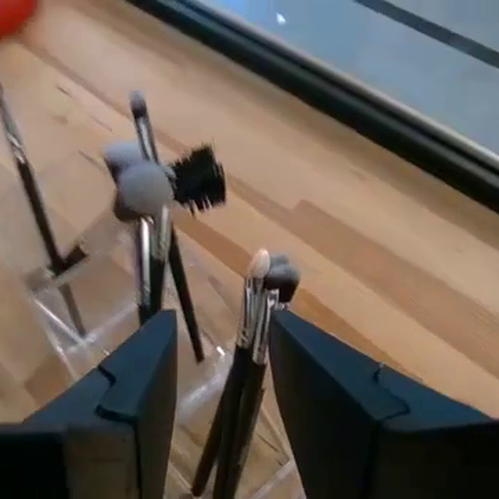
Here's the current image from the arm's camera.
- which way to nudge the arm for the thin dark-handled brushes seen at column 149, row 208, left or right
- left
